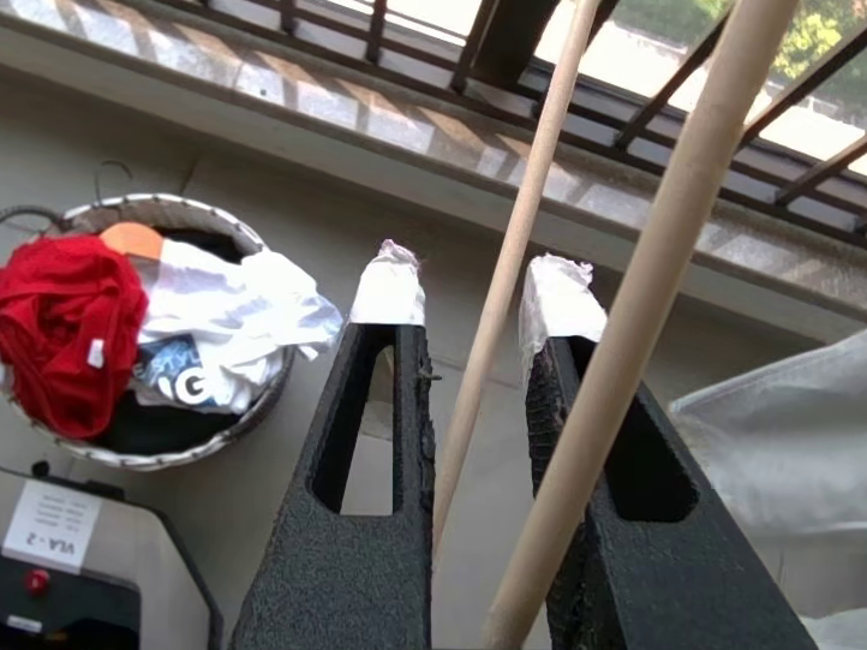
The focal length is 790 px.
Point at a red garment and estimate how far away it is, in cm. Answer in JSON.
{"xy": [54, 329], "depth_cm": 90.9}
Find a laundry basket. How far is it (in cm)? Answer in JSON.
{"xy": [163, 453], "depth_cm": 97.1}
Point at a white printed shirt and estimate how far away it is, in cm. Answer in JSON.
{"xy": [225, 318], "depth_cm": 97.5}
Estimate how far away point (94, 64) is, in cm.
118.5
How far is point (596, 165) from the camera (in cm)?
114.9
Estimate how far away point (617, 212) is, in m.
1.145
